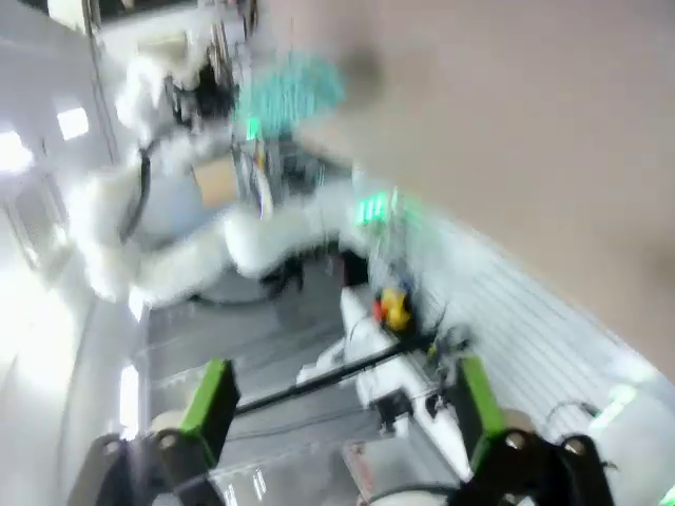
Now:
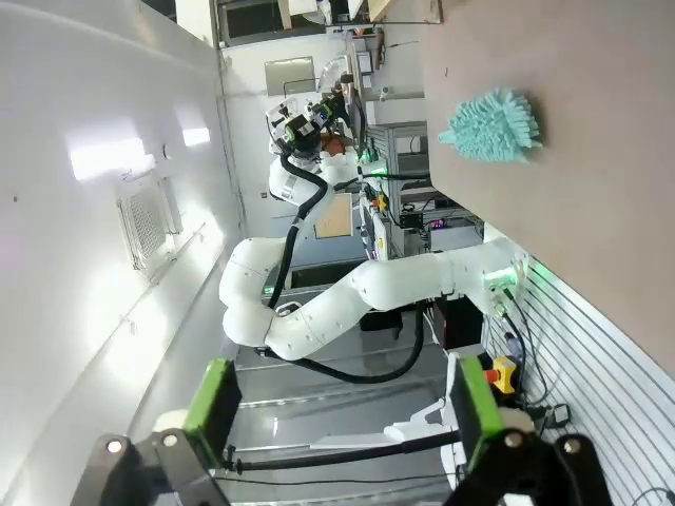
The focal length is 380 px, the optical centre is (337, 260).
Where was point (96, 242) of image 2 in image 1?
out of view
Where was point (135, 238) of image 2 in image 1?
[26, 239]
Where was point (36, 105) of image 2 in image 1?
out of view
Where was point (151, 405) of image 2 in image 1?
[75, 410]
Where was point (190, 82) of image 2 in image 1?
[64, 73]
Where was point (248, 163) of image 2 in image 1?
[130, 146]
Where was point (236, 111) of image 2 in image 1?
[113, 94]
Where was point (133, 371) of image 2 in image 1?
[50, 379]
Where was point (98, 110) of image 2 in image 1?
out of view
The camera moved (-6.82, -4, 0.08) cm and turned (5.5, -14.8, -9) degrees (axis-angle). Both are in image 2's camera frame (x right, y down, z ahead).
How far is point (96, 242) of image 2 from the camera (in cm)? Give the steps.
Same point in image 1: out of view, so can't triangulate
Depth ~ 203.5 cm
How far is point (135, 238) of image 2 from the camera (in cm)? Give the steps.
Same point in image 1: (26, 239)
Lens distortion: too large to triangulate
Depth ~ 250.0 cm
